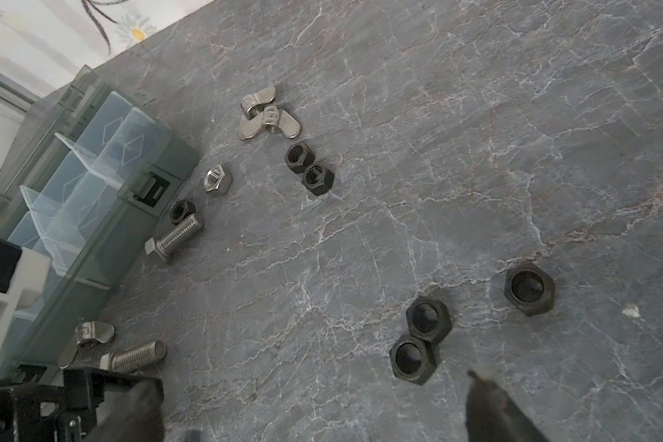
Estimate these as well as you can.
If a plate must go to the left of both the stored silver screw located at (163, 245) and the black nut located at (529, 284) in the image, which one must it go beside, the black nut located at (529, 284) or the stored silver screw located at (163, 245)?

the stored silver screw

Suppose the lens is sharp at the distance of the stored silver screw located at (163, 245). Is the black nut located at (529, 284) blurry from being in front of the focus or behind the focus?

in front of the focus

In the picture, if the black nut located at (529, 284) slid a little to the right, would the sideways gap between the black nut located at (529, 284) and the stored silver screw located at (163, 245) widen?

yes

